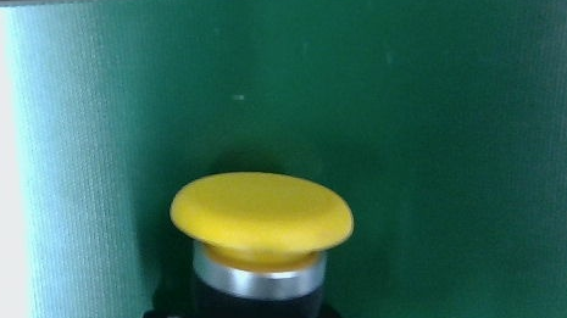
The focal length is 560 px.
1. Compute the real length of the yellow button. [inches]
1.7 inches
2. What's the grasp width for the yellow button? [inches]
0.9 inches
